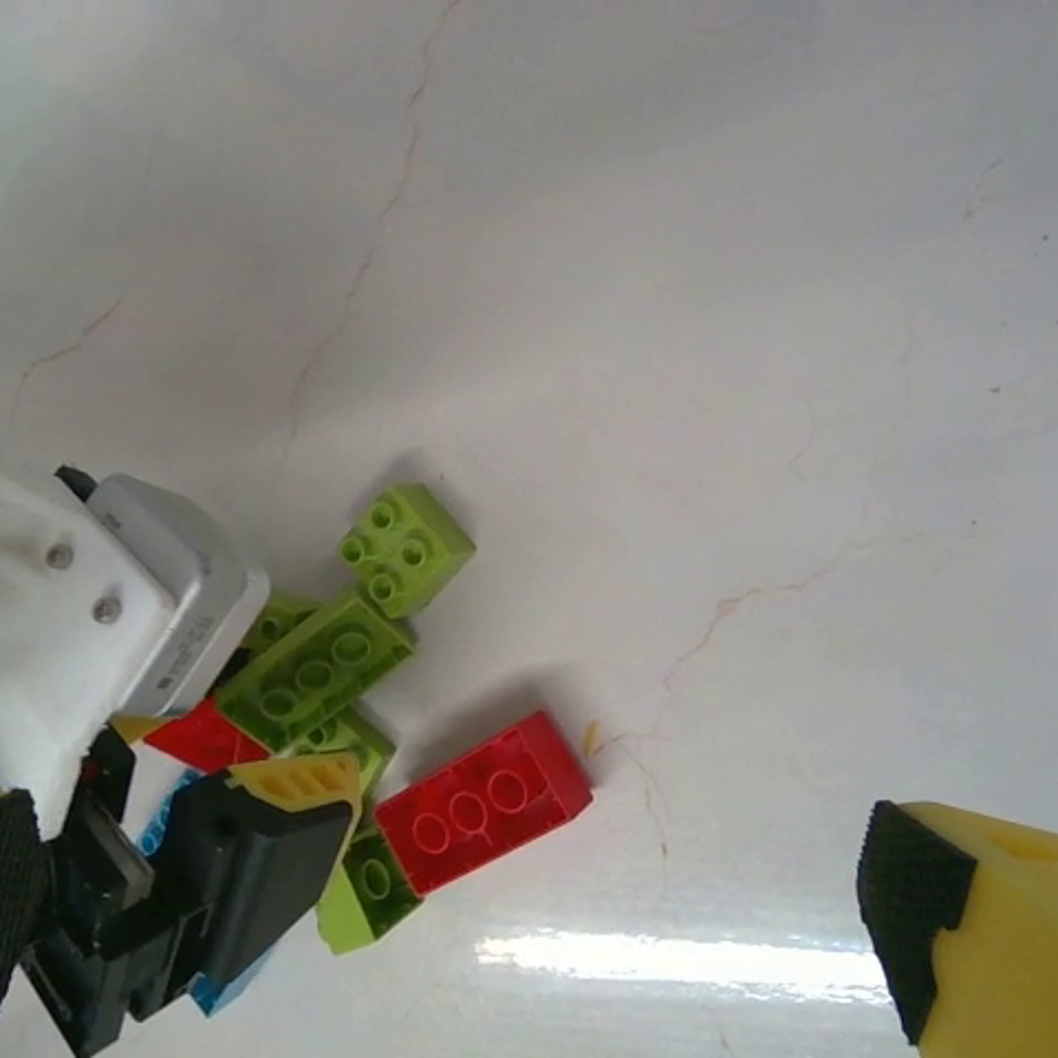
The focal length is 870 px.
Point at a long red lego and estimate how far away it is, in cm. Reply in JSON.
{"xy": [514, 787], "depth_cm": 25.9}
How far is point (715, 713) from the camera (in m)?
0.25
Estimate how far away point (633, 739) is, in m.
0.26
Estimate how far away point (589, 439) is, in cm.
26.4
